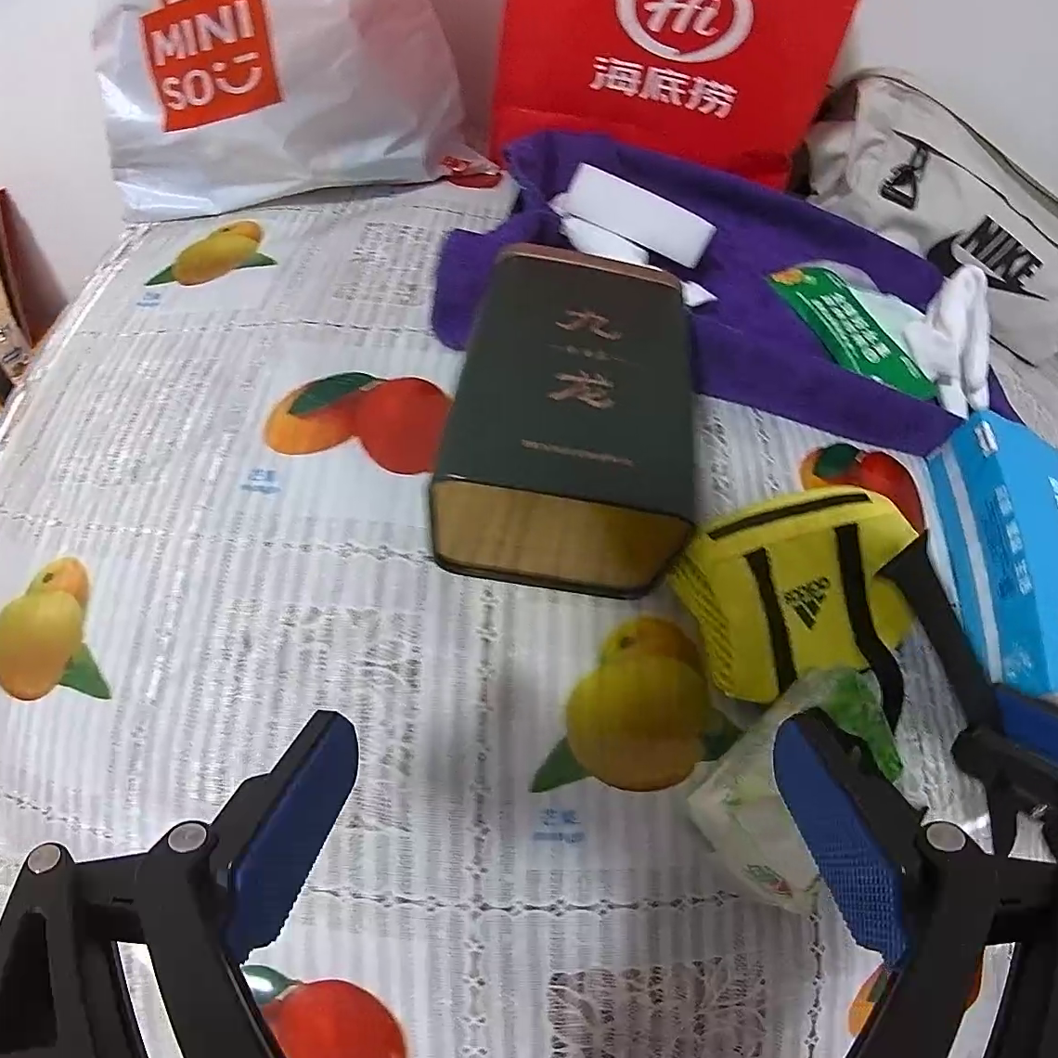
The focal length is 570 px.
Assuming identical actual sizes, which would cover more pixels: the green tissue pack at (762, 799) or the white sponge at (651, 219)? the green tissue pack
Listing the white sponge at (651, 219) and the green wipes pack at (855, 328) by position from left to right, someone accidentally reversed the order. Which ended up last, the white sponge at (651, 219) or the green wipes pack at (855, 328)? the white sponge
With x increasing toward the image's left edge, which of the white sponge at (651, 219) or the blue tissue pack at (1022, 550) has the larger x? the white sponge
With x increasing rightward, is the step dx from the image centre to the blue tissue pack at (1022, 550) positive? yes
Pulled directly away from the camera, would the green tissue pack at (762, 799) lead the way ahead of the white sponge at (651, 219)? no
